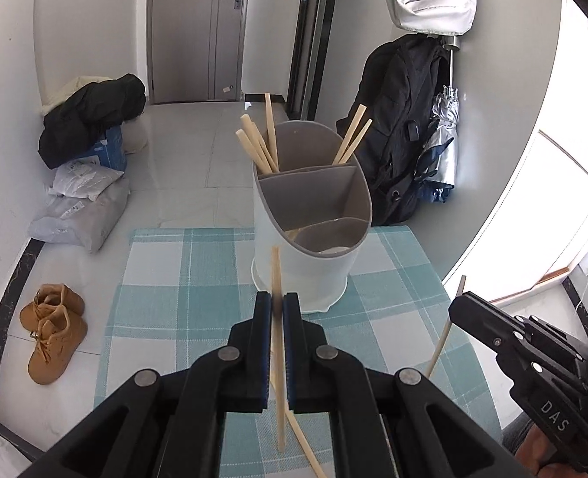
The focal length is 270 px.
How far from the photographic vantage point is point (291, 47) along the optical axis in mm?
1845

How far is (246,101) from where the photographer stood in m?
2.192

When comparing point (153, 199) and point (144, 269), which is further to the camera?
point (153, 199)

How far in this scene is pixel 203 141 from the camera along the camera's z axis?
4.882 ft

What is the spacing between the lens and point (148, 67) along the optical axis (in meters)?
1.727

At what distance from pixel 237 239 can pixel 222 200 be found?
30.82 inches

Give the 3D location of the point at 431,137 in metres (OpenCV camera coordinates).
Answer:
(0.251, -0.180, 0.411)

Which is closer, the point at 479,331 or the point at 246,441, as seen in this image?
the point at 479,331

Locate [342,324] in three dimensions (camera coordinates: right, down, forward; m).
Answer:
(0.057, 0.098, 0.293)

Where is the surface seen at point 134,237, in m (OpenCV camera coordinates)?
(-0.225, -0.001, 0.331)

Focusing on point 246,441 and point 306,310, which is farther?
point 306,310

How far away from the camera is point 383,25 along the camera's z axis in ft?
1.914

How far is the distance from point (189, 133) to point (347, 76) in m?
1.122

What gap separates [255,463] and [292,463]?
0.032m

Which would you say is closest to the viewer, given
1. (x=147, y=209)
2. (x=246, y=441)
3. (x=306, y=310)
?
(x=246, y=441)

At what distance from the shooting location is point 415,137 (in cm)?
43.9

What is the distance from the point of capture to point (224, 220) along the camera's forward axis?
1005 millimetres

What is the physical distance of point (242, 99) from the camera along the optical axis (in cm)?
217.7

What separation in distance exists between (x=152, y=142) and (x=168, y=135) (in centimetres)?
12.8

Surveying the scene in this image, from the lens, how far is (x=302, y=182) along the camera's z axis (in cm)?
24.5

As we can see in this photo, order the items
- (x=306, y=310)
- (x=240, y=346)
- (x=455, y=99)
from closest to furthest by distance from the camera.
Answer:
(x=240, y=346)
(x=306, y=310)
(x=455, y=99)

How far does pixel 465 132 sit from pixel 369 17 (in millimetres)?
580

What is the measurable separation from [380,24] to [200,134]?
131.1 centimetres
